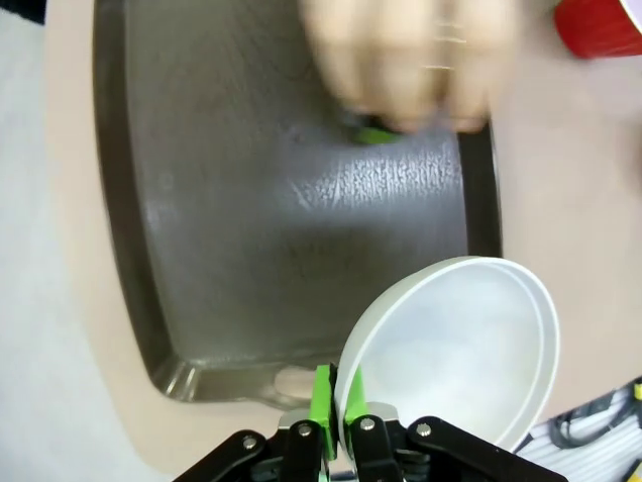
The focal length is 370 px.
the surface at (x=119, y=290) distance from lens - 280 millimetres
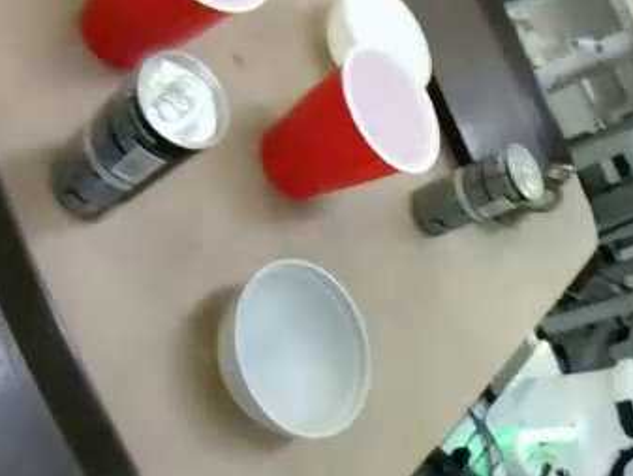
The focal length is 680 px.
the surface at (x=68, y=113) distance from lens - 403 millimetres
